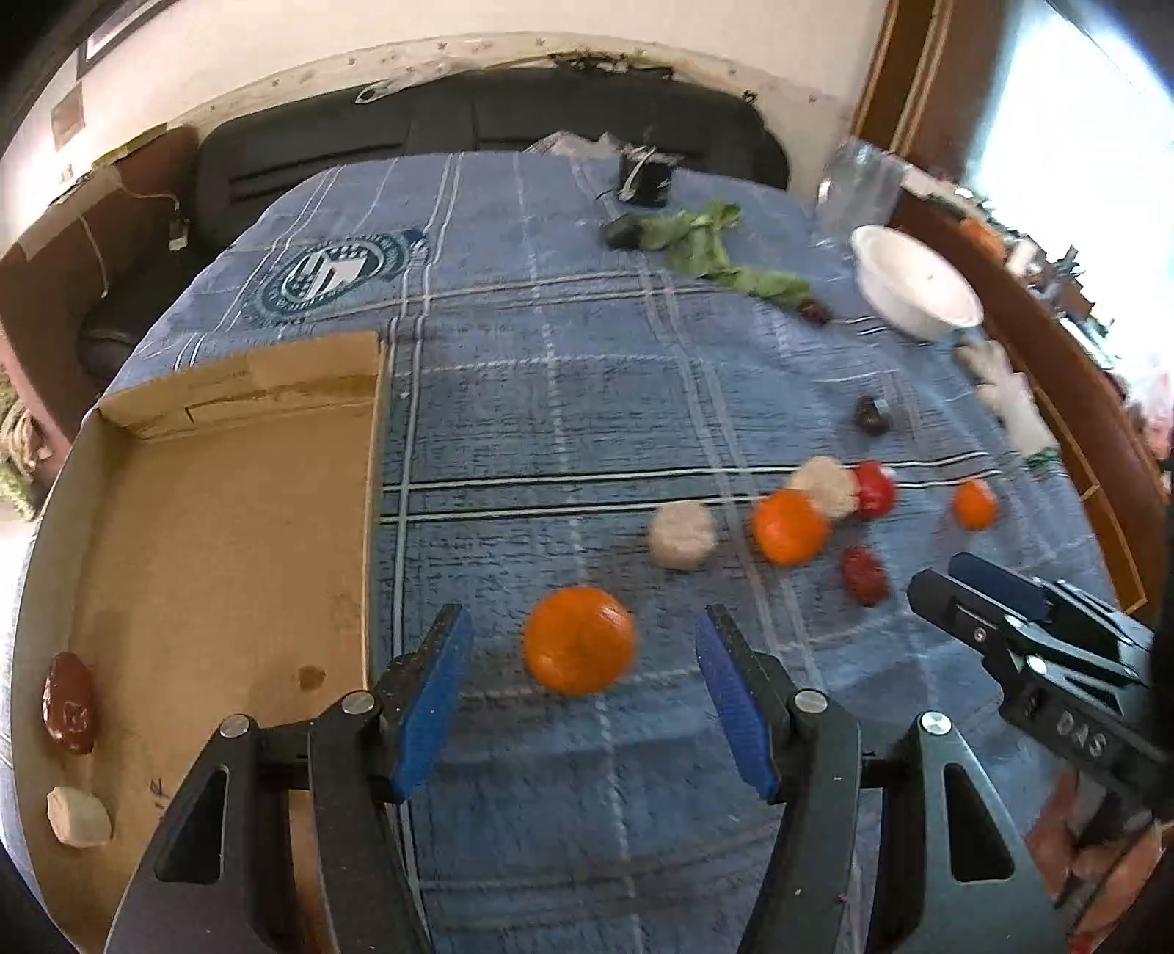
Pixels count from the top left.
(1) what depth is the cardboard box at
(a) 0.296m (b) 0.144m
Solution: (b)
(2) How wide does the hand have to open to take the orange at 577,637?
(a) 0.019m (b) 0.035m
Solution: (b)
(3) If I drew a straight line from the cardboard box at 202,548 to the orange at 577,637, how long would it be?
(a) 0.243m (b) 0.080m (c) 0.116m (d) 0.168m
Solution: (d)
(4) What is the distance between the camera and the white bowl?
(a) 0.343m (b) 0.634m
Solution: (a)
